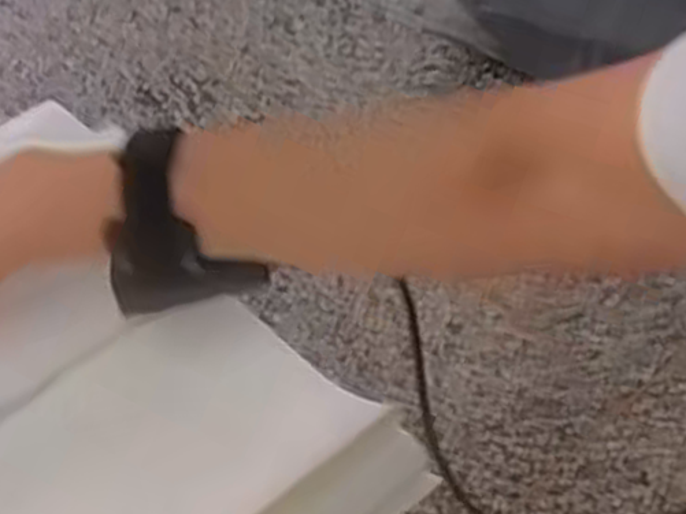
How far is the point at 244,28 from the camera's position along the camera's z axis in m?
1.679

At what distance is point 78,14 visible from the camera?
1.699 metres

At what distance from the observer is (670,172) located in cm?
30.6

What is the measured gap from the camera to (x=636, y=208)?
0.335 metres

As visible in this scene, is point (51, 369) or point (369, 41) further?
point (369, 41)

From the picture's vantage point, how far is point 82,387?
493 millimetres

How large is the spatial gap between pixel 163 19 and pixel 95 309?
1298 mm

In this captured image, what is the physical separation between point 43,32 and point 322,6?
44.8 centimetres

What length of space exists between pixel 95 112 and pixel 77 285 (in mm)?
1145

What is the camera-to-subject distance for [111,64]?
1.634 m

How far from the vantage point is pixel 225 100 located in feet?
5.312

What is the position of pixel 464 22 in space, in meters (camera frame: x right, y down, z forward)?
(0.171, -0.335, 1.571)

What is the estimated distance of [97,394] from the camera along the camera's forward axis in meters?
0.492

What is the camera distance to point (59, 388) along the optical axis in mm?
491

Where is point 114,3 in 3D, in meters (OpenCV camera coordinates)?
(-0.374, -0.413, 1.727)

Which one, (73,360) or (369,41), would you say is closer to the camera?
(73,360)

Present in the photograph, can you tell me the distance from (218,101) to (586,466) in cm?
76.6

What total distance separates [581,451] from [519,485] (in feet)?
0.285

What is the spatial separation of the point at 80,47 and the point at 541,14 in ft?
2.285

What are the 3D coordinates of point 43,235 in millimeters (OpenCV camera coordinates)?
(-123, -9, 424)
